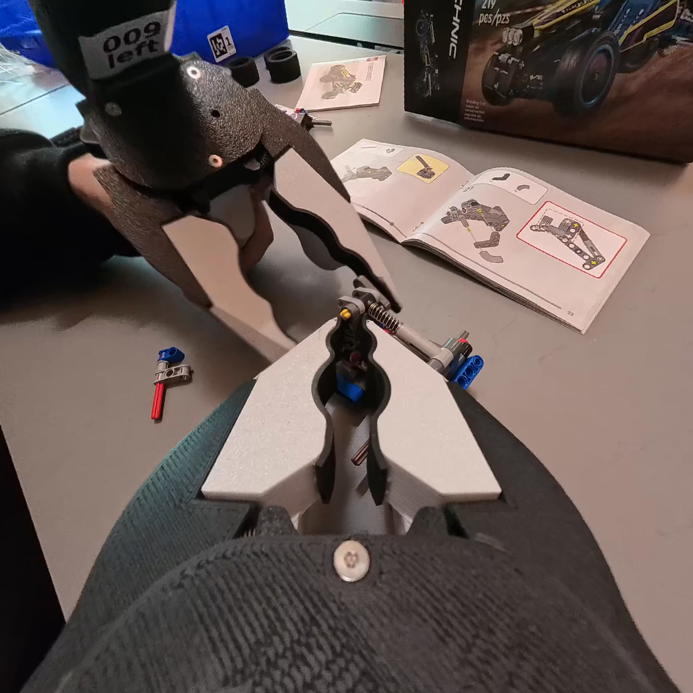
Comparing how far the spot at pixel [21, 668] and the spot at pixel [464, 445] are from the camera, the farther is the spot at pixel [21, 668].
Comparing how far the spot at pixel [562, 367] and the spot at pixel [396, 6] are from the camera, the farther is the spot at pixel [396, 6].
Comparing how far the spot at pixel [548, 192] and the spot at pixel [344, 245] are from the camera, the farther is the spot at pixel [548, 192].
The spot at pixel [480, 266] appears at a camera distance of 0.205 metres.
